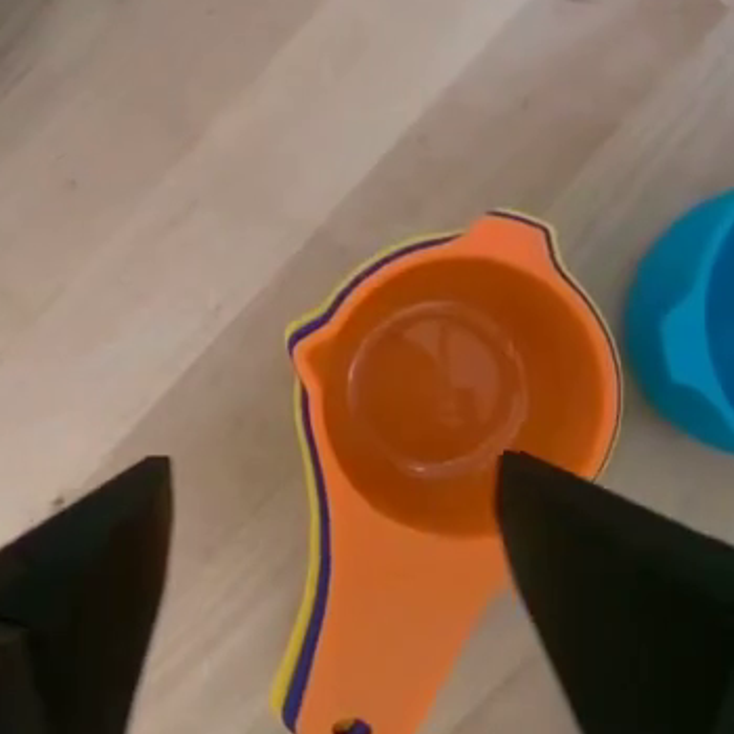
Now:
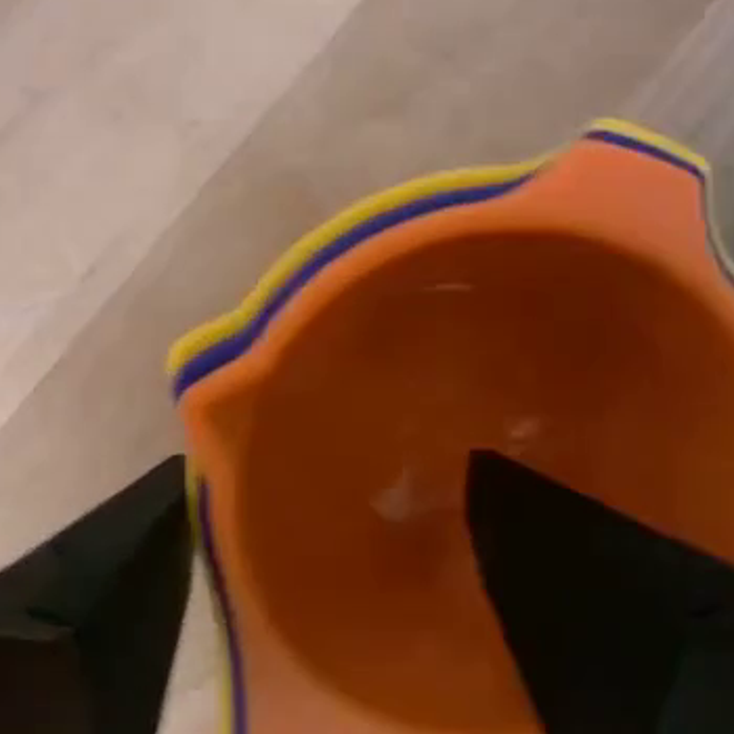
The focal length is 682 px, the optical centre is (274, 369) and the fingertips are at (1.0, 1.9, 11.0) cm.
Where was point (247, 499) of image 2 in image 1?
[328, 408]
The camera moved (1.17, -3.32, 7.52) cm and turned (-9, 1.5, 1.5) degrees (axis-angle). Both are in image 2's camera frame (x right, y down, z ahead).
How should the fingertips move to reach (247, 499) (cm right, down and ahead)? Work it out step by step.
Match in image 1: (328, 408)
Lens distortion: small
With the camera's turn undone = (328, 408) rotated by (9, -1.5, -1.5) degrees = (310, 299)
Shift in y = 299 - 499 = -200 px
Pixels from centre = 299 - 369 = -70 px
Depth = (focal length * move down - pixels from centre * move ahead) / shift = (682 * (-3.32) - (-70) * 7.52) / (-200) = (-2264.24 - (-526.4)) / (-200) = -1737.84 / (-200) = 8.7 cm
Right of the camera = (x - centre x) * depth / focal length = (247 - 274) * 8.7 / 682 = -0.3 cm
Down from the camera = (y - centre y) * depth / focal length = (499 - 369) * 8.7 / 682 = 1.7 cm
Offset = (right, down, depth) - fingertips = (-0.3, 1.7, 8.7) - (1.0, 1.9, 11.0) = (-1.3, -0.2, -2.3) cm
Between the fingers? maybe
